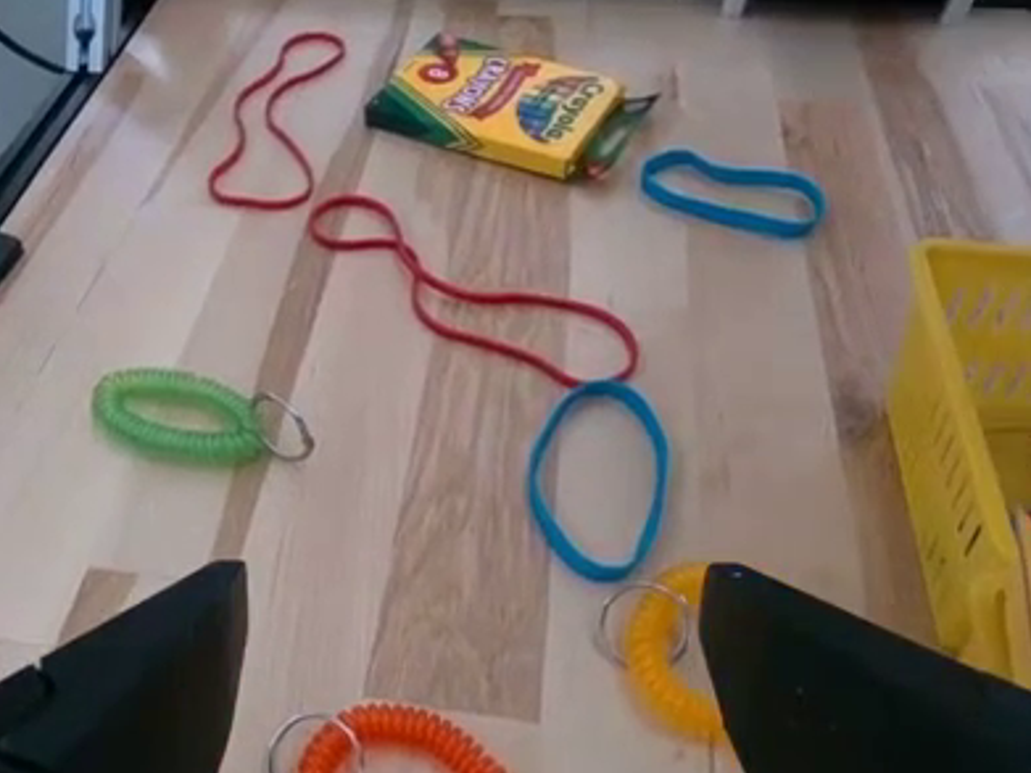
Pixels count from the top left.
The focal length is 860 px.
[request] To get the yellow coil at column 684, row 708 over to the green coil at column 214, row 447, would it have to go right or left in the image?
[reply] Left.
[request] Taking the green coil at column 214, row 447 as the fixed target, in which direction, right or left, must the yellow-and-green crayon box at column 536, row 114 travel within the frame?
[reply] Left.
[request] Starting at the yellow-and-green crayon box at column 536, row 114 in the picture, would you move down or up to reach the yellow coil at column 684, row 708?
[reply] Down.
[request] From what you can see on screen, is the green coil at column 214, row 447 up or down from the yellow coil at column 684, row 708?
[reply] Up.
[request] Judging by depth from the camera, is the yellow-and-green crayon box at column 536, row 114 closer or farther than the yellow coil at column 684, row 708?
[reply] Farther.
